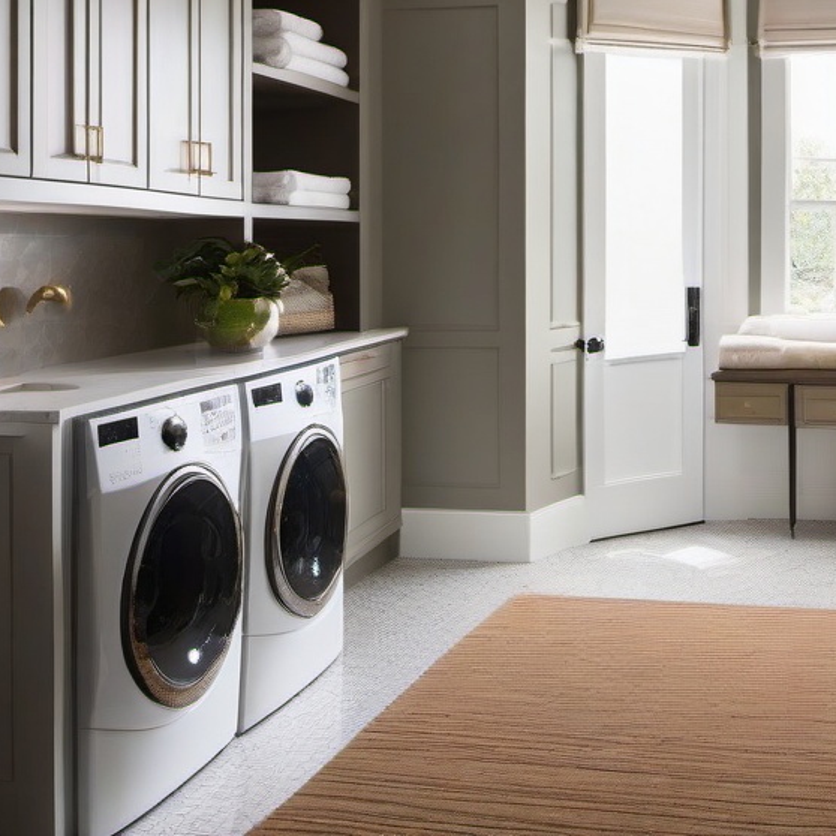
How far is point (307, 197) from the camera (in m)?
4.023
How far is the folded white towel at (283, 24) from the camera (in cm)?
386.7
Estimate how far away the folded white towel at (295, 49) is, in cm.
388.1
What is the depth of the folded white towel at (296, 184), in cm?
393.4
